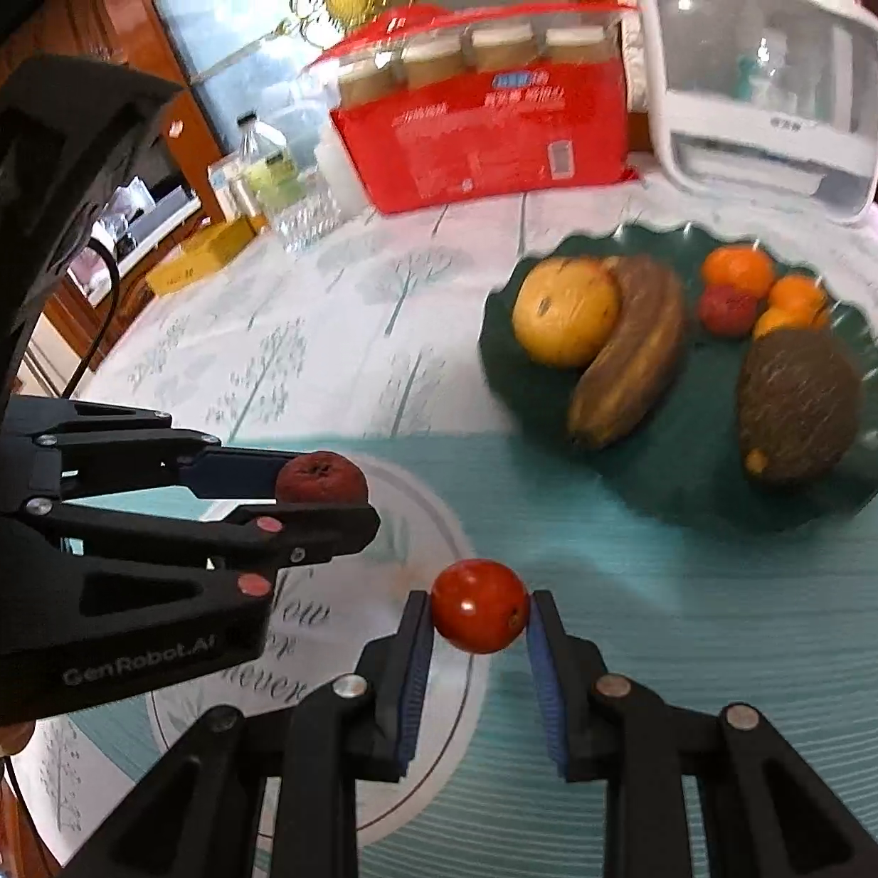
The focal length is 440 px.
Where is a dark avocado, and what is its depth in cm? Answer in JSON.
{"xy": [799, 386], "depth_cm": 12.6}
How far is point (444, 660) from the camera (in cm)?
16.0
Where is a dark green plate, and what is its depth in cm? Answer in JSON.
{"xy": [676, 470], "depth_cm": 17.3}
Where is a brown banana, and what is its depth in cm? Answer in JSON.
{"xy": [625, 380], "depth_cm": 16.8}
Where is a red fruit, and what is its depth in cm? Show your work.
Location: (479, 605)
Edge pixels: (431, 606), (529, 606)
Size in the image = 529 - 431 = 98 px
Real size: about 2.6 cm
Depth = focal length * real size / size in the image = 440 * 2.6 / 98 = 11.7 cm
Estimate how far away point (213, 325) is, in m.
0.375
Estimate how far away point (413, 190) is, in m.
0.380
